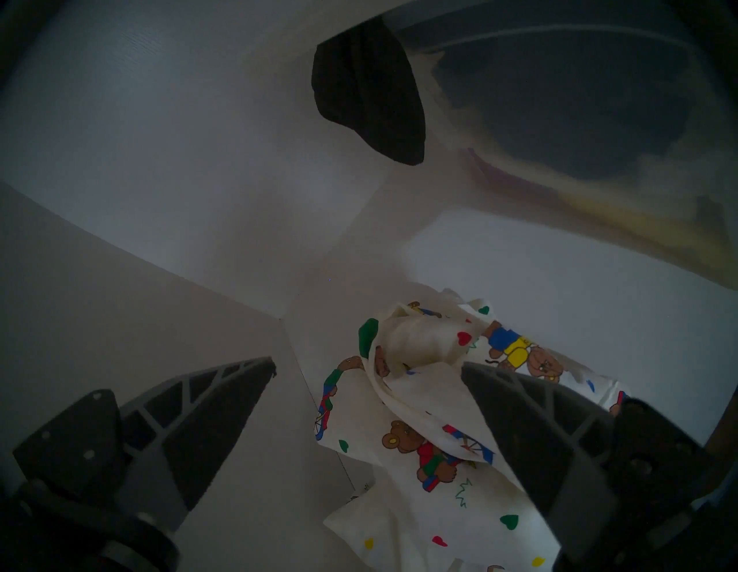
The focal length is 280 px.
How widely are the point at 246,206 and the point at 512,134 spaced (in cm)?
35.6

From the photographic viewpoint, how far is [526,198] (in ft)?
0.948

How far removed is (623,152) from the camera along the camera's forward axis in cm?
15.9

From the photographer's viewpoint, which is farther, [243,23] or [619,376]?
[243,23]

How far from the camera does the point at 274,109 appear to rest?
0.365 metres

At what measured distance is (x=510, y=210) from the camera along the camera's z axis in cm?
29.7

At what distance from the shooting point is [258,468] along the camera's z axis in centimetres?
23.2

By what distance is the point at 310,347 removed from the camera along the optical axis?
0.431 m

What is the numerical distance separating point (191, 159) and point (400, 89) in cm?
30.1

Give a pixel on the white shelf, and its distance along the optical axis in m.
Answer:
(559, 287), 0.232 m

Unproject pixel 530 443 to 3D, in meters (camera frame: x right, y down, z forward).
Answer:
(0.043, 0.042, 0.067)

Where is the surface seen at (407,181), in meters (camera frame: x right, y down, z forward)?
(0.066, -0.169, 0.451)

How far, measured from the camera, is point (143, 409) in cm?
6.2

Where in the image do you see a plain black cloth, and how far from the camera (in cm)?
(372, 91), 18.6 cm

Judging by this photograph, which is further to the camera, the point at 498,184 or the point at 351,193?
the point at 351,193

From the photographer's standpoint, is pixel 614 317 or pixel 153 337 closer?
pixel 614 317

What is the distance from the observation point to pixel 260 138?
373mm

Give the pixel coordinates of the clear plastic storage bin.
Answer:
[580, 120]

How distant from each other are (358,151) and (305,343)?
1.073 ft

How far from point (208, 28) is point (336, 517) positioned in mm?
555
